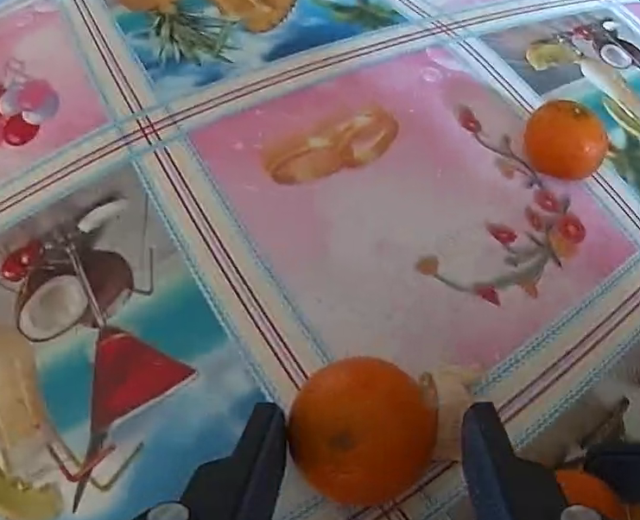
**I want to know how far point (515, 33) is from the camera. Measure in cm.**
About 24.1cm

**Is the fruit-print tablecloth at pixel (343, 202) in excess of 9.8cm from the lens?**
Yes

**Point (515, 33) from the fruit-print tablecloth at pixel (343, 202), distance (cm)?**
About 14.7cm

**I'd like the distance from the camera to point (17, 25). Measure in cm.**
About 22.4cm

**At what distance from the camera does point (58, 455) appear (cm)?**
About 12.9cm

